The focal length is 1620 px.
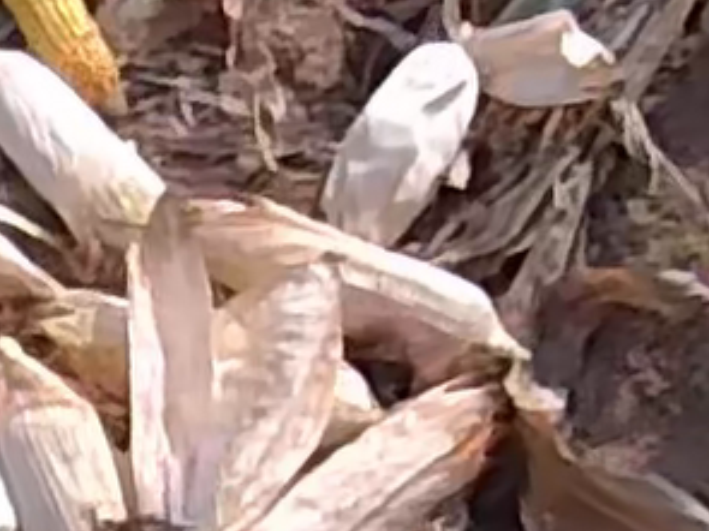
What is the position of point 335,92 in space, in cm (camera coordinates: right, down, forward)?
(-1.5, -13.4, 125.8)

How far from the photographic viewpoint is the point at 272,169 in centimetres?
114.8

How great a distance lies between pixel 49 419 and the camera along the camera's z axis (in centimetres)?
92.9

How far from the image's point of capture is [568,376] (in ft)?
3.593

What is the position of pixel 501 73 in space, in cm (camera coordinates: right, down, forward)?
(10.8, -14.3, 122.4)

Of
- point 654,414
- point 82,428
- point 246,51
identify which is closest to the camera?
point 82,428

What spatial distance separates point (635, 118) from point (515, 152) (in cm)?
10.5

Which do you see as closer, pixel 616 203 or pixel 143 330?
pixel 143 330

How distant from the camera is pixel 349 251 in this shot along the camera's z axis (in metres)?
1.091

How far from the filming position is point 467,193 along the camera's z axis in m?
1.189

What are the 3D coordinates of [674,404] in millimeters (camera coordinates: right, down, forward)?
(203, 89, 1062)

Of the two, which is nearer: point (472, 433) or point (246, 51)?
point (472, 433)

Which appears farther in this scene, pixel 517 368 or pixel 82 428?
pixel 517 368

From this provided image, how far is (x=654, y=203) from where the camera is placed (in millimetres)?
1123

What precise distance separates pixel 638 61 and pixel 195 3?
33.4 cm

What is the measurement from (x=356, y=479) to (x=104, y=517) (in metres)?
0.155

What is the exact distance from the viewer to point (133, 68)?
4.142ft

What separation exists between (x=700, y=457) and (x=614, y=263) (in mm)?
146

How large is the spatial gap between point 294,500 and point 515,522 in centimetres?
14.7

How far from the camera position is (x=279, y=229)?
108.2 cm

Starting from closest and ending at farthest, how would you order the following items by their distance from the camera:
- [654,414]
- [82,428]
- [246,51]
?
[82,428]
[654,414]
[246,51]

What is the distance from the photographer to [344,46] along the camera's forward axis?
4.167ft

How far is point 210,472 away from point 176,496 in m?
0.026
